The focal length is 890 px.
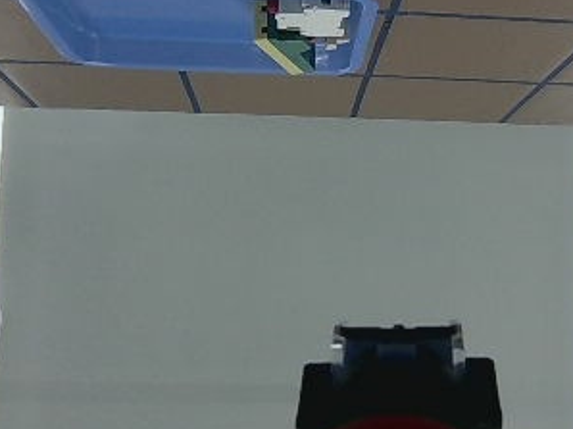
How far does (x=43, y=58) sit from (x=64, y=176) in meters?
1.426

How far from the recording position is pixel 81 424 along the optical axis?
2468 millimetres

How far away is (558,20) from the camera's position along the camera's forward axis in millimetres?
934

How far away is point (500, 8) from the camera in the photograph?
909 mm

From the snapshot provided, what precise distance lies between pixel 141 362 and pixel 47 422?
28.8 centimetres

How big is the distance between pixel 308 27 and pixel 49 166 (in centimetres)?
178.2

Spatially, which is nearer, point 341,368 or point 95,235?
point 341,368

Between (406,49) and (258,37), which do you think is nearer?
(258,37)

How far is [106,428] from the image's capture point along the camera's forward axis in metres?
2.465

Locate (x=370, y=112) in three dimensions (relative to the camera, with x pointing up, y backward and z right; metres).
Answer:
(0.156, -1.359, 0.128)

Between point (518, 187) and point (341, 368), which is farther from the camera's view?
point (518, 187)

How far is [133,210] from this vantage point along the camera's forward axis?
98.99 inches

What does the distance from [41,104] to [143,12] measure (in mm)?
482

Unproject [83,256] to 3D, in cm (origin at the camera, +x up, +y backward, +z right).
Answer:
(-11.5, -250.7, -54.7)

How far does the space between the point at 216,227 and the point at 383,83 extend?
4.477ft

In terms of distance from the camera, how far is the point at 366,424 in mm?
158

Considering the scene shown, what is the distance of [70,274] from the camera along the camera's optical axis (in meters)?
2.504

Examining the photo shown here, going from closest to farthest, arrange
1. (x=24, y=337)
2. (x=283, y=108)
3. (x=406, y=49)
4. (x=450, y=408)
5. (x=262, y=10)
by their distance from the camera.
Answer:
1. (x=450, y=408)
2. (x=262, y=10)
3. (x=406, y=49)
4. (x=283, y=108)
5. (x=24, y=337)

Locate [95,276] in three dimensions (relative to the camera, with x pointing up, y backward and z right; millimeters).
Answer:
(-167, -2502, -515)

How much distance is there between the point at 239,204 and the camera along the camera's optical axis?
2510mm

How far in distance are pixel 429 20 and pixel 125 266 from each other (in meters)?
1.696

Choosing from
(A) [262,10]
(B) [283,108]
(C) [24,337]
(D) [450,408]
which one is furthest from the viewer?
(C) [24,337]

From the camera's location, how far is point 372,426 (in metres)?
0.157
